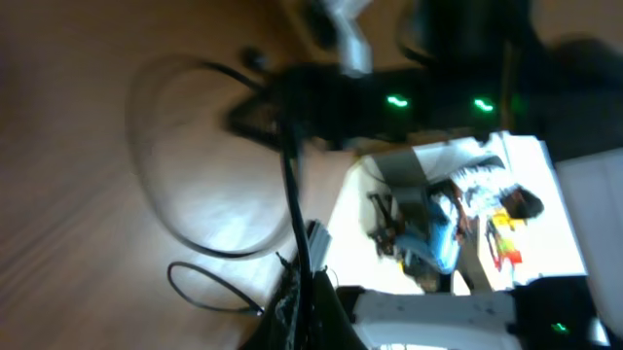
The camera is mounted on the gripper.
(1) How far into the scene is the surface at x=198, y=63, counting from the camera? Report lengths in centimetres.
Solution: 50.5 centimetres
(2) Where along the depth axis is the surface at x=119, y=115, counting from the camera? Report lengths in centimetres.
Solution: 39.2 centimetres
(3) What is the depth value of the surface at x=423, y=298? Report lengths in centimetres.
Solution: 40.0 centimetres
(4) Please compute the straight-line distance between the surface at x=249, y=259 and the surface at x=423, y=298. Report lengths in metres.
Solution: 0.273 metres
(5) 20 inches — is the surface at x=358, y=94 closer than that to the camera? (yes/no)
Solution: Yes
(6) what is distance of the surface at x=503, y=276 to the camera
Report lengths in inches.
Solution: 116.2 inches
